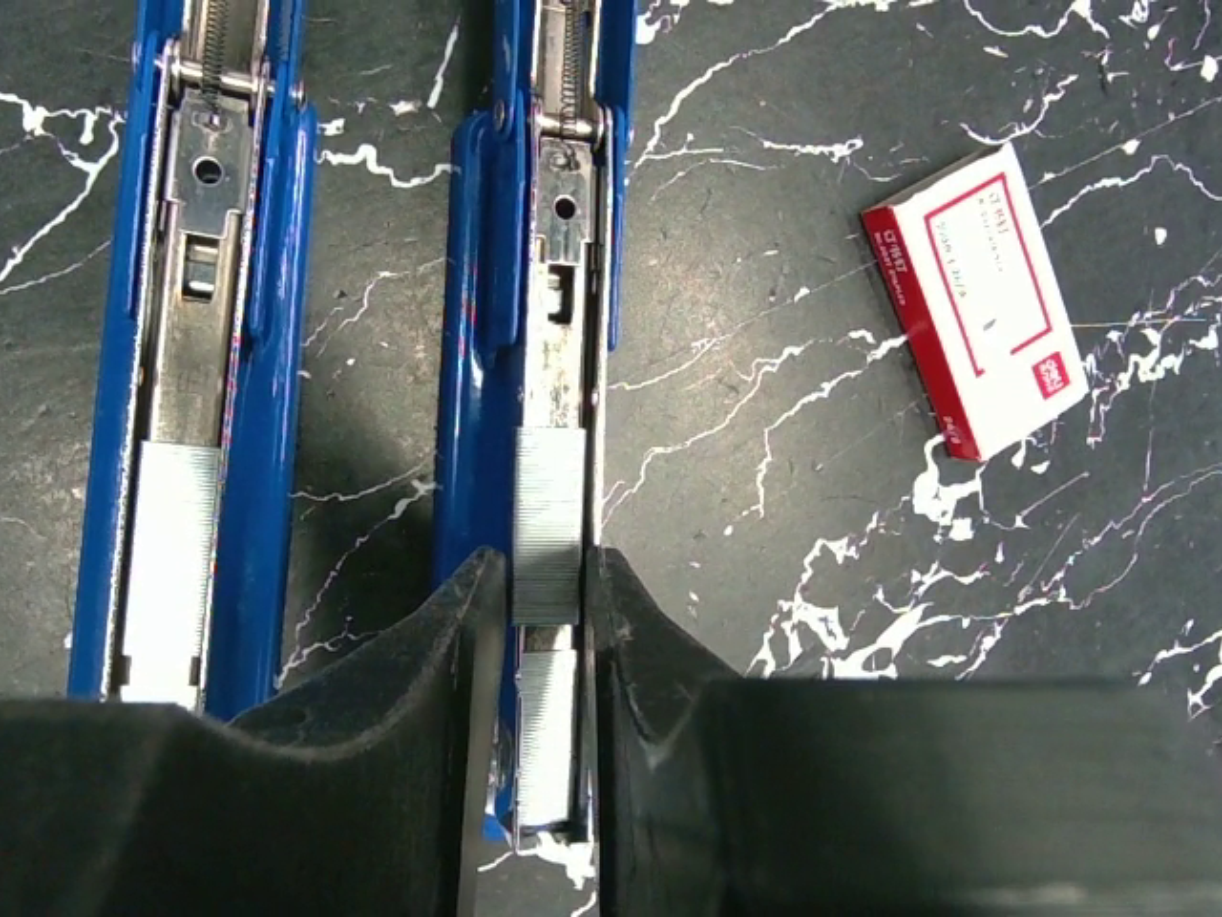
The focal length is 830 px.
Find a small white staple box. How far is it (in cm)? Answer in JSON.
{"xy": [957, 243], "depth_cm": 19.6}
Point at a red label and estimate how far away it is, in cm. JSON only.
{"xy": [1047, 371], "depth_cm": 20.9}
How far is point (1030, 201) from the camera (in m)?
0.216
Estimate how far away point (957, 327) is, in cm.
19.9
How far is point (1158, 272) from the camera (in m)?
0.233
